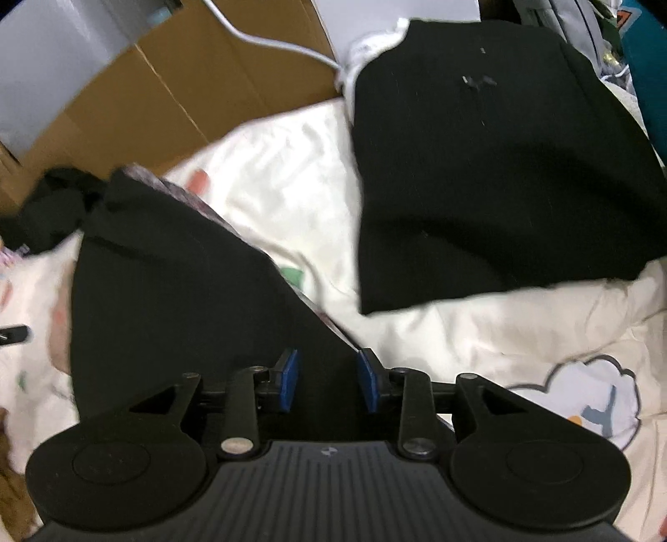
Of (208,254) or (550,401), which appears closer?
(550,401)

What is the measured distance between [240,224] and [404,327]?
186mm

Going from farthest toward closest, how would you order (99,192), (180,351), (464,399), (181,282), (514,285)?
(99,192) → (181,282) → (180,351) → (514,285) → (464,399)

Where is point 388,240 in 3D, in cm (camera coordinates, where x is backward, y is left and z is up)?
(-20.7, -3.9, 2.9)

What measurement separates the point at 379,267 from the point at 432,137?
97 mm

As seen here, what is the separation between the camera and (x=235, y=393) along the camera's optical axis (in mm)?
80

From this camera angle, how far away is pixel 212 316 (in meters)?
0.222

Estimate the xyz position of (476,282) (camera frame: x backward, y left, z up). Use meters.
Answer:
(-0.176, -0.088, 0.001)

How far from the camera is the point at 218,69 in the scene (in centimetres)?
31.2

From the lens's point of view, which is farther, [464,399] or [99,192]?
[99,192]

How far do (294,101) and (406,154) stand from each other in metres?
0.245

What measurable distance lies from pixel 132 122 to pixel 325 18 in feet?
1.090

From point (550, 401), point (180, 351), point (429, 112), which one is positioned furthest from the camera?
point (180, 351)

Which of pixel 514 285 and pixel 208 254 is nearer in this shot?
pixel 514 285

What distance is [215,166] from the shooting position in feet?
1.106

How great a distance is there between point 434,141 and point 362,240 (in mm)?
89

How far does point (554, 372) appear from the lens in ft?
0.456

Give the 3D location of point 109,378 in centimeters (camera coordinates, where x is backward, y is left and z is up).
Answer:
(-23.6, 21.3, -9.2)

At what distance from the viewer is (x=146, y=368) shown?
0.226 metres

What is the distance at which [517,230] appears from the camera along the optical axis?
0.512 ft

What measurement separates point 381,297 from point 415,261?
32 millimetres

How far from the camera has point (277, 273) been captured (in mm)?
218

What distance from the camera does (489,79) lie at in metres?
0.169
